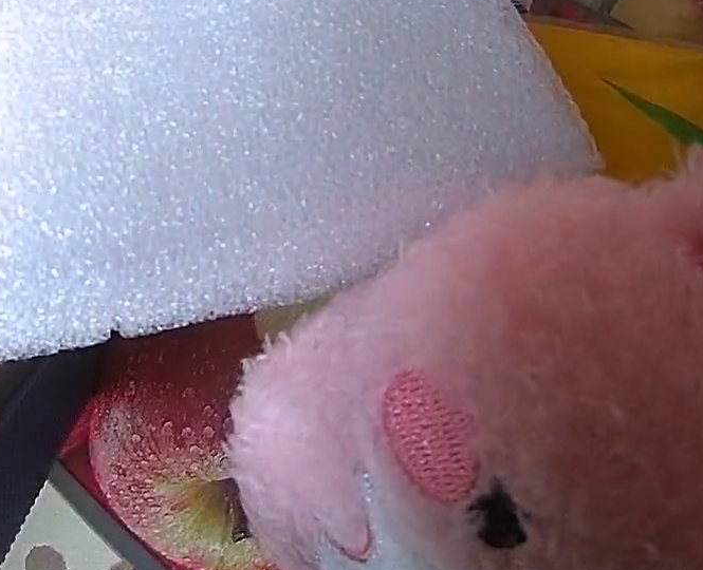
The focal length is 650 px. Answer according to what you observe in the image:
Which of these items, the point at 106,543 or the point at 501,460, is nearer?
the point at 501,460

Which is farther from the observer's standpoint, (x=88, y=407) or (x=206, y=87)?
(x=88, y=407)

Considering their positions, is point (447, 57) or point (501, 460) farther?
point (447, 57)

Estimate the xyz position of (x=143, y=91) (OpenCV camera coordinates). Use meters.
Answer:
(-0.025, -0.022, 0.072)

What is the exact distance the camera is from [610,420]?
0.06 m

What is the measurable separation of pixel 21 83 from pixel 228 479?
2.82 inches

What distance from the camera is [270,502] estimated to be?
7.3 cm

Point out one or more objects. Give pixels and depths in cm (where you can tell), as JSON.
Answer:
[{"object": "pink plush toy", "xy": [544, 433], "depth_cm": 5.8}, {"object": "white foam block", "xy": [206, 137]}]

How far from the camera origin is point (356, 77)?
80 millimetres

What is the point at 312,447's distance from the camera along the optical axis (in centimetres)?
6.9

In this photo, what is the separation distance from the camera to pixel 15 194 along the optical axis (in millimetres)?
66

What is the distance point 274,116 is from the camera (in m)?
0.08

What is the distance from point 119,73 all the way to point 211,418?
0.06 m

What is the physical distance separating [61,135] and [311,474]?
0.05 meters

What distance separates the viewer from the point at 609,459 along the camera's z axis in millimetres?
57

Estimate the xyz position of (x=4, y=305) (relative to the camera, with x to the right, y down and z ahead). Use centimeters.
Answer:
(-3.8, 0.4, 6.6)

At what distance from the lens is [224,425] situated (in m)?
0.11
